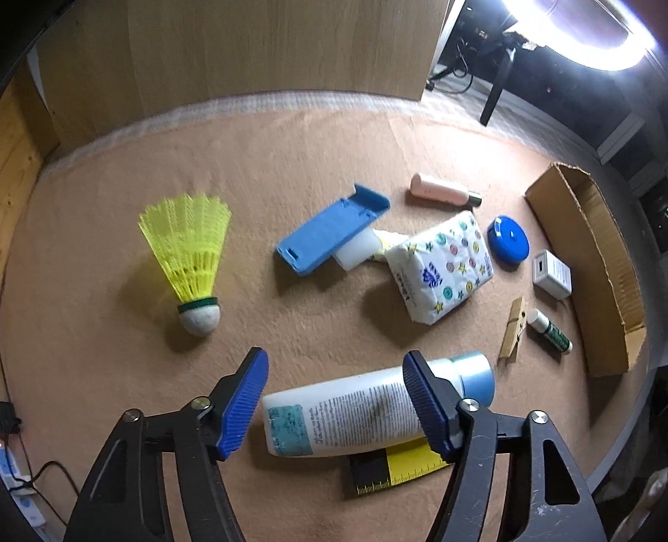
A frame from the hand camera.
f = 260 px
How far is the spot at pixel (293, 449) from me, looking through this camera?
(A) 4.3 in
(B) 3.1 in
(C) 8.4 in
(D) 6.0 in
(A) 4.3 in
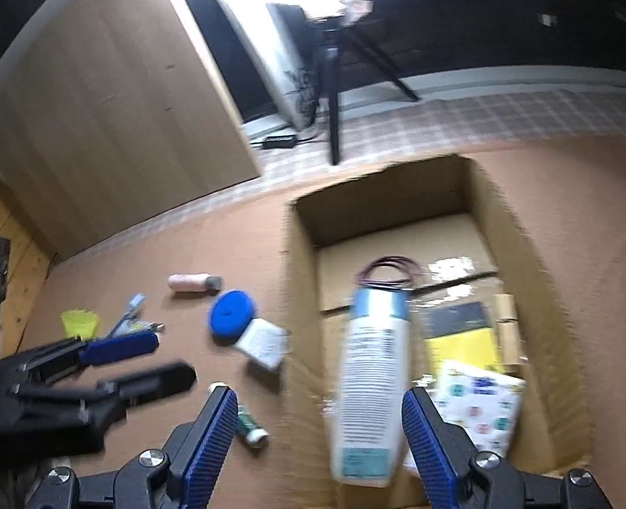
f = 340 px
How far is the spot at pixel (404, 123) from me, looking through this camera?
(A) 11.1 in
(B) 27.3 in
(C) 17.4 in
(C) 17.4 in
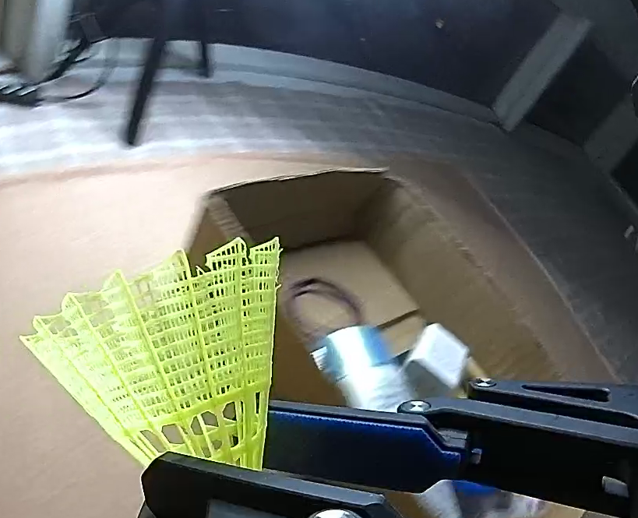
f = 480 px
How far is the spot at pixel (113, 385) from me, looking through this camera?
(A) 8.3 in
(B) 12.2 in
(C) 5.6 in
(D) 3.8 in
(D) 3.8 in
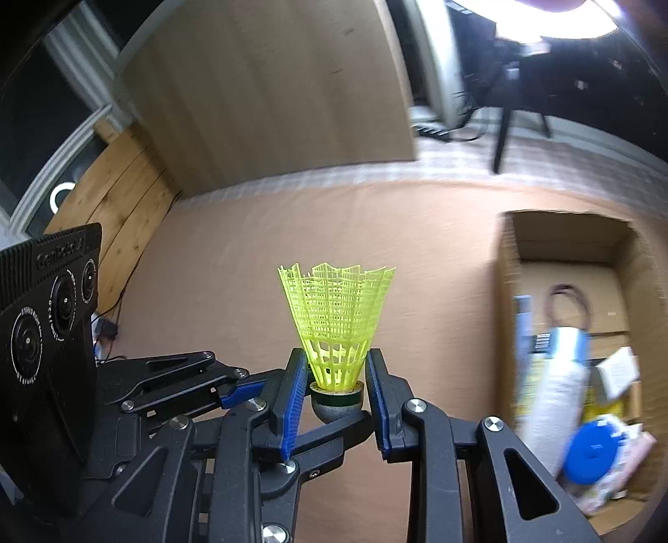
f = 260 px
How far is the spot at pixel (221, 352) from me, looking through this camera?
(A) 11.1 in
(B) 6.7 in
(A) 11.1 in
